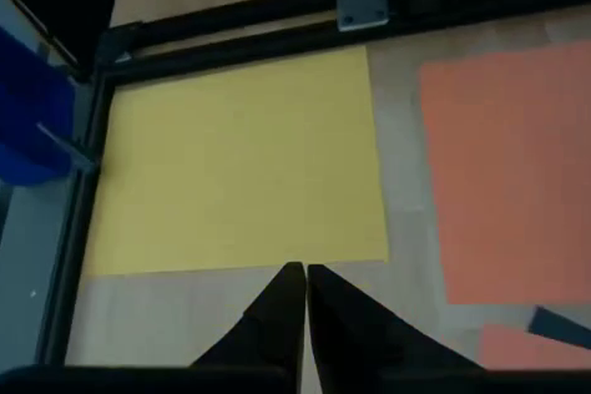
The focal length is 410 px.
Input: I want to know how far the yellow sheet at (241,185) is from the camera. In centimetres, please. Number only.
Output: 40.6
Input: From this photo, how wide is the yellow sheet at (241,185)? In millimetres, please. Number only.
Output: 300
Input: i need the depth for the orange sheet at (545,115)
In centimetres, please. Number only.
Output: 34.8
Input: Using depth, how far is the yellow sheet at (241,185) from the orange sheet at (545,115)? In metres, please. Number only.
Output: 0.281
